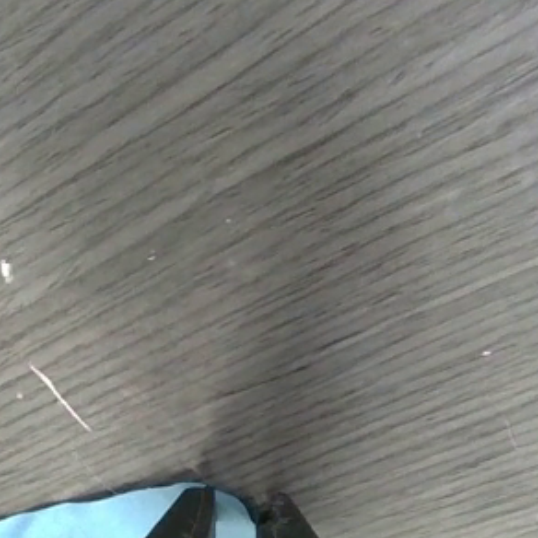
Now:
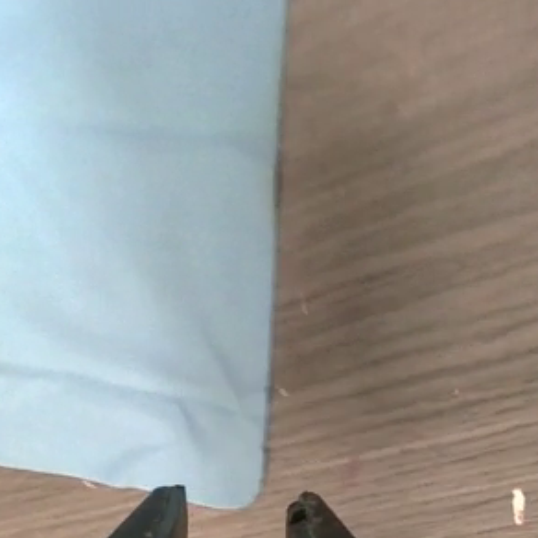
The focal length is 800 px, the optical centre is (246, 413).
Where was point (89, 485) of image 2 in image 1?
out of view
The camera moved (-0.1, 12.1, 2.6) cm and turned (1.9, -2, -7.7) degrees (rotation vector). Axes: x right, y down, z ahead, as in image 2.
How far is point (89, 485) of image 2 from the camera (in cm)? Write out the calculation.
Same point in image 1: out of view, so can't triangulate
Estimated depth ≈ 19.3 cm
